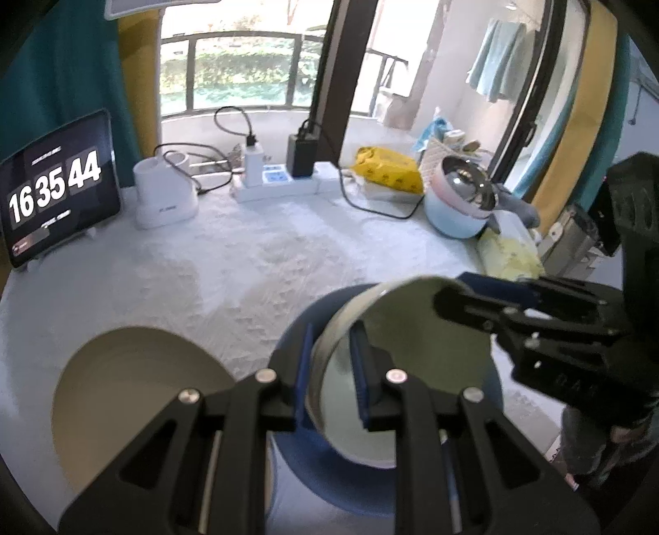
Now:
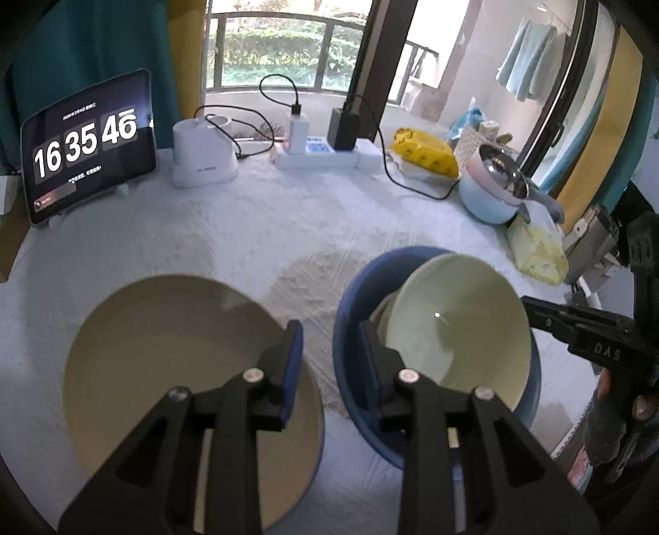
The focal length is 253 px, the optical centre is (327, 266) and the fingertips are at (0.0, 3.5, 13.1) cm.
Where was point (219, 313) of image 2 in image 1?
[182, 361]
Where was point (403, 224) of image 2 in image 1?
[363, 250]
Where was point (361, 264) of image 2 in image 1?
[317, 299]
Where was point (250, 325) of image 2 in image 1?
[206, 371]
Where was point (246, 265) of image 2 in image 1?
[205, 308]
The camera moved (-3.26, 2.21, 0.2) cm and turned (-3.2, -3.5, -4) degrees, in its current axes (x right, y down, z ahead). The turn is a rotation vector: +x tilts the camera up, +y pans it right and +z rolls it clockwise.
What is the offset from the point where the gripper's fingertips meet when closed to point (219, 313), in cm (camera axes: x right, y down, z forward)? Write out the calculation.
Same point in image 1: (182, 361)
Lens distortion: too large to triangulate
Estimated depth ≈ 17.4 cm
Right of the camera ≈ -8.0 cm
Down from the camera ≈ 3.5 cm
Offset = (right, down, depth) - fingertips = (-8.0, 3.5, 17.4) - (0.0, 3.5, 13.1) = (-8.0, 0.0, 4.3) cm
Between the fingers? no
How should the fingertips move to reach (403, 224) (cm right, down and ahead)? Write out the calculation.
Same point in image 1: (363, 250)
Lens distortion: too large to triangulate
Estimated depth ≈ 33.1 cm
Right of the camera ≈ 10.3 cm
Down from the camera ≈ -5.7 cm
Offset = (right, down, depth) - fingertips = (10.3, -5.7, 33.1) - (0.0, 3.5, 13.1) = (10.3, -9.2, 20.0) cm
Between the fingers? no
